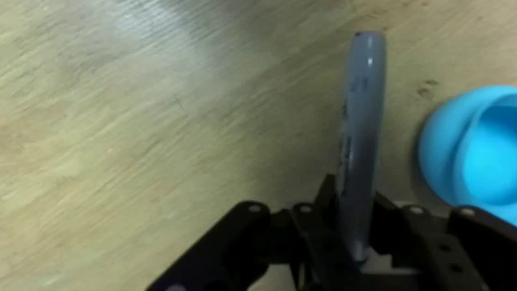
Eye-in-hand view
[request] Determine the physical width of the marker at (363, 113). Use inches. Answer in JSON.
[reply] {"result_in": 0.5}
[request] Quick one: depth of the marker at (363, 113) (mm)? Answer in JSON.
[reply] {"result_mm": 116}
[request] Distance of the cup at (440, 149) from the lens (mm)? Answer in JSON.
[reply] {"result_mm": 250}
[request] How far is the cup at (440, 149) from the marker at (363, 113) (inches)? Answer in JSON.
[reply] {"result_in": 6.4}
